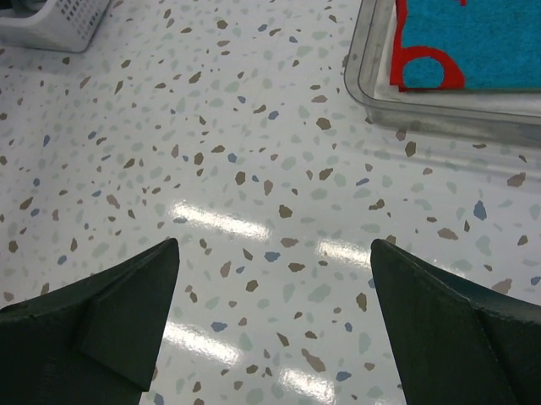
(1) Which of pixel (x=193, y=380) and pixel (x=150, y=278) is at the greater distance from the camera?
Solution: Pixel (x=193, y=380) is farther.
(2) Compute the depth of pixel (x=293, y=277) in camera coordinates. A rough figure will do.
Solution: That's 39 cm.
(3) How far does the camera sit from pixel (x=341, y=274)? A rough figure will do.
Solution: Maybe 38 cm.
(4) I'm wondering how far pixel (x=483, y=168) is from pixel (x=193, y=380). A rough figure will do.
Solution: Close to 41 cm.
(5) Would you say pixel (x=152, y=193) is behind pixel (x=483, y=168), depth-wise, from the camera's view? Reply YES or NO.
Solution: YES.
